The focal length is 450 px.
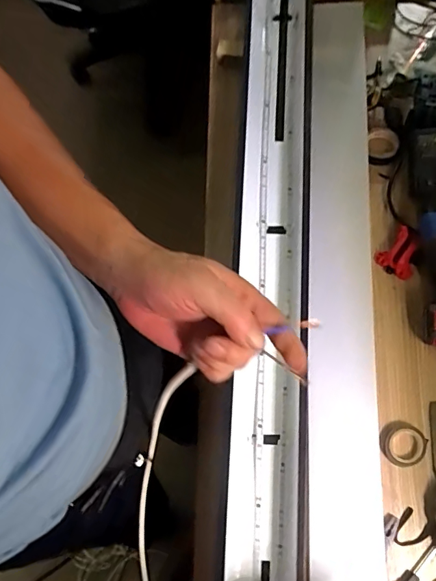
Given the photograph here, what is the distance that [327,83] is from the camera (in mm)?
777

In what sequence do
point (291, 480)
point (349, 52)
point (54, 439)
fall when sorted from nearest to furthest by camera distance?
point (54, 439), point (291, 480), point (349, 52)

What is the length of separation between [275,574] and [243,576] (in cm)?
4.0

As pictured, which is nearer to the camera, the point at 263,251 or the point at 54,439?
the point at 54,439

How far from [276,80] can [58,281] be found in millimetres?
558

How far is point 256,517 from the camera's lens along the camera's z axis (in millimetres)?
518

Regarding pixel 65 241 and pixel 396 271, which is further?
pixel 396 271

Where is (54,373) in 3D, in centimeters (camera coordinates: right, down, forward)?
(-11.1, 6.5, 34.4)

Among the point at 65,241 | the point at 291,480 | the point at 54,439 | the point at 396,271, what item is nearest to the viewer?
the point at 54,439

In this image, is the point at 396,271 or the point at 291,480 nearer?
the point at 291,480

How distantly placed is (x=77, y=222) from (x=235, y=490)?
35.0cm

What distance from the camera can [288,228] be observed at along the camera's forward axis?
67.3cm

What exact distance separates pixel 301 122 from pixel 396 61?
7.72 inches

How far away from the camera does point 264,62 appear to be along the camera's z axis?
0.795 m

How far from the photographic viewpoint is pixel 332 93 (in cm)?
77.0

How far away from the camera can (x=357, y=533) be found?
0.501m

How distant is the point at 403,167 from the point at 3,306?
0.596m

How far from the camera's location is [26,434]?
1.085ft

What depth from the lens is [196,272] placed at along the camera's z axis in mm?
337

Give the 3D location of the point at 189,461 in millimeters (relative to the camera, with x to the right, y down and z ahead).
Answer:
(-73, 473, 1189)

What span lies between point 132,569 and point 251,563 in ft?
2.769

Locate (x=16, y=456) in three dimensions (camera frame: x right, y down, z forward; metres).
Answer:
(-0.134, 0.119, 0.327)

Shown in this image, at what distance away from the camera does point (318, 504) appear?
53.9 centimetres
